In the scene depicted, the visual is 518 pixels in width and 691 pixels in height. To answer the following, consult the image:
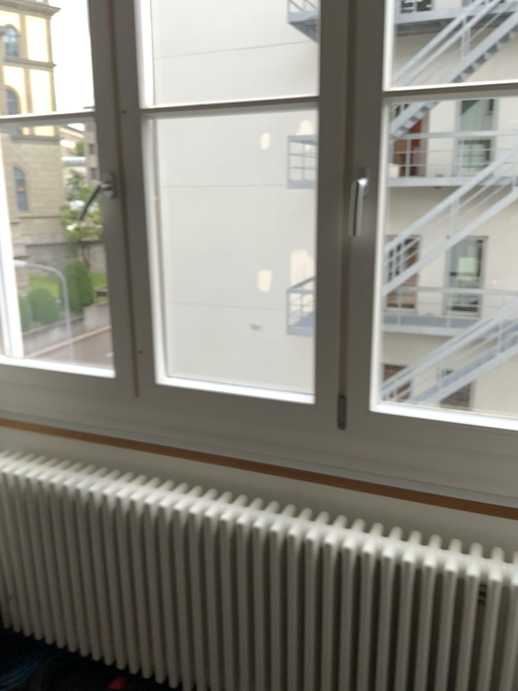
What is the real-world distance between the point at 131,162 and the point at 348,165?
1.93ft

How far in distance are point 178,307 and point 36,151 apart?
5.22 ft

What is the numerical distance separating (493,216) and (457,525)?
171cm

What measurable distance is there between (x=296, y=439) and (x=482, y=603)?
0.58 meters

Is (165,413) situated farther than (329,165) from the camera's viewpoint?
Yes

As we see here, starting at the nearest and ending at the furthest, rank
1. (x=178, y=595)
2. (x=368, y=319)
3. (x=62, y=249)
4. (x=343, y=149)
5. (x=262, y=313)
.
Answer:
(x=343, y=149)
(x=368, y=319)
(x=178, y=595)
(x=62, y=249)
(x=262, y=313)

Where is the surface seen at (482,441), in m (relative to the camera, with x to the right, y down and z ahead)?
(0.52, 0.22, 1.40)

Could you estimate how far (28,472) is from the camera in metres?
1.83

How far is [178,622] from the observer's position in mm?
1717

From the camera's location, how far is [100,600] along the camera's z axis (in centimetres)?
182

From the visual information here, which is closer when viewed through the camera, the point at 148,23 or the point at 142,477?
the point at 148,23

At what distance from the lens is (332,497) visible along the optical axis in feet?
5.16

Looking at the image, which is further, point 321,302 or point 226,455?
point 226,455

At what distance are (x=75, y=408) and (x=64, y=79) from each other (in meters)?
1.28

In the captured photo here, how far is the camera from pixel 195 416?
5.66 feet

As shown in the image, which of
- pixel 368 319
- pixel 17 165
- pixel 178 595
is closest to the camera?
pixel 368 319

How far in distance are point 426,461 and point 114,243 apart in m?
1.01

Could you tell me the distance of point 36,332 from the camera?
228cm

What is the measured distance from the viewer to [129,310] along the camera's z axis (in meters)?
1.69

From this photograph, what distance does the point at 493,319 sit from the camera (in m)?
3.02

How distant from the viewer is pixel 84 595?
6.05 ft

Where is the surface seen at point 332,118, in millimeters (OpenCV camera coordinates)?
(162, -502, 1323)

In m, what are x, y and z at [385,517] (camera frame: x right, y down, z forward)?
(0.32, 0.43, 1.51)
